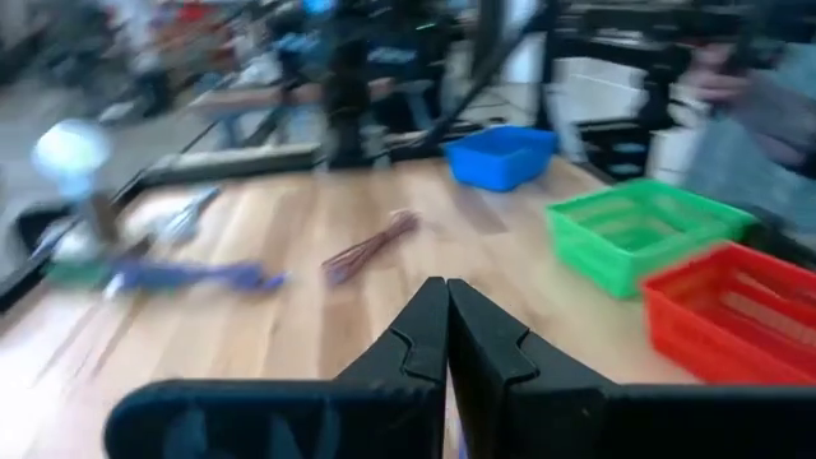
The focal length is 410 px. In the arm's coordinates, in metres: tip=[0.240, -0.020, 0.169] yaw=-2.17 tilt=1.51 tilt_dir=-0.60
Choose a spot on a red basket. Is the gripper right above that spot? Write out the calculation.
Red basket: pixel (732, 300)
Spot straight below the gripper: below the image
Error right in the image ≈ 0.249 m
Error up in the image ≈ 0.199 m
Image right, in the arm's axes = (cos(yaw), sin(yaw)) = (cos(-2.17), sin(-2.17)) = (-0.564, -0.826)
Image up, in the arm's axes = (-sin(yaw), cos(yaw)) = (0.826, -0.564)
Move = error right · image right + error up · image up = 0.249 · (-0.564, -0.826) + 0.199 · (0.826, -0.564) = (0.024, -0.318) m
New position = tip + move = (0.240, -0.020) + (0.024, -0.318) = (0.264, -0.338) m
Length of the move = √(0.024² + (-0.318)²) = 0.319 m
Lined up (within 0.02 m)? 0.319 ≥ 0.02, so no
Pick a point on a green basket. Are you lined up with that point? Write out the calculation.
Green basket: pixel (630, 228)
Spot straight below the gripper: below the image
Error right in the image ≈ 0.235 m
Error up in the image ≈ 0.346 m
Image right, in the arm's axes = (cos(yaw), sin(yaw)) = (cos(-2.17), sin(-2.17)) = (-0.564, -0.826)
Image up, in the arm's axes = (-sin(yaw), cos(yaw)) = (0.826, -0.564)
Move = error right · image right + error up · image up = 0.235 · (-0.564, -0.826) + 0.346 · (0.826, -0.564) = (0.153, -0.389) m
New position = tip + move = (0.240, -0.020) + (0.153, -0.389) = (0.393, -0.409) m
Length of the move = √(0.153² + (-0.389)²) = 0.418 m
Lined up (within 0.02 m)? 0.418 ≥ 0.02, so no
